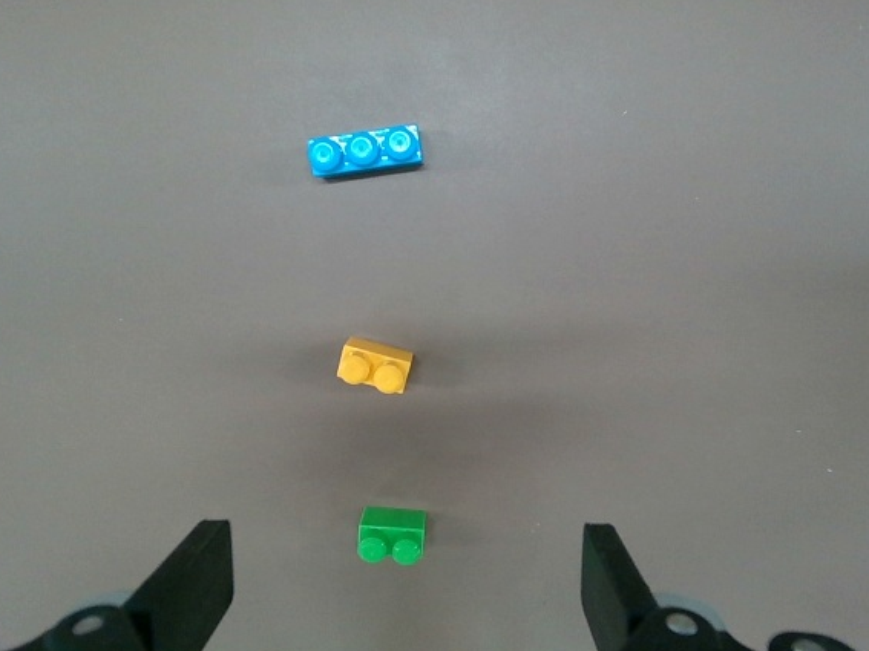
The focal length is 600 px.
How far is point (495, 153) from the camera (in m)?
0.539
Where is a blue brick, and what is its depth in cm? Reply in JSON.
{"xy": [379, 150], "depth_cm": 49.4}
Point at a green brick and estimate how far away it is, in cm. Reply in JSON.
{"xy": [393, 533], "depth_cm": 56.6}
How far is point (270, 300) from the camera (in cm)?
56.0
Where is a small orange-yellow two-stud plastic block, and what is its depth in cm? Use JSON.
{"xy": [376, 365], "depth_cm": 53.1}
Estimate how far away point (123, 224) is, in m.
0.545
